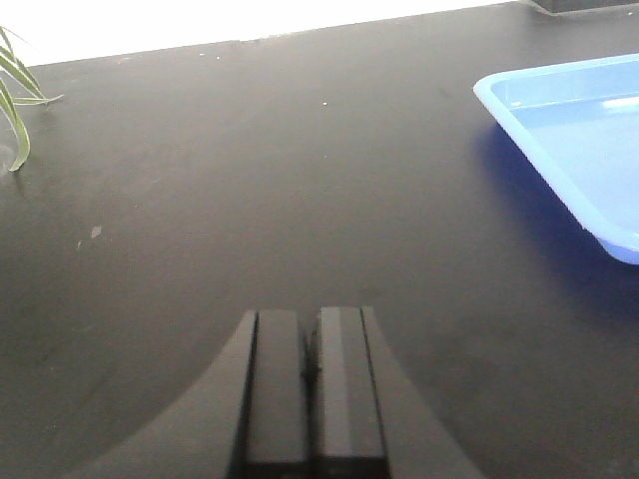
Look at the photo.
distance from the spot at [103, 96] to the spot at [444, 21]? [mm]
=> About 481 mm.
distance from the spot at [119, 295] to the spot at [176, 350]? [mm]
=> About 69 mm.
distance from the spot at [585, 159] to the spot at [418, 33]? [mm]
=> About 374 mm.
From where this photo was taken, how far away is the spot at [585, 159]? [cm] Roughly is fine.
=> About 38 cm.
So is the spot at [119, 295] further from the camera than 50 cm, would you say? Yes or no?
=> No.
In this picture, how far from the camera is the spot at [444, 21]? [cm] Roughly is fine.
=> About 71 cm.
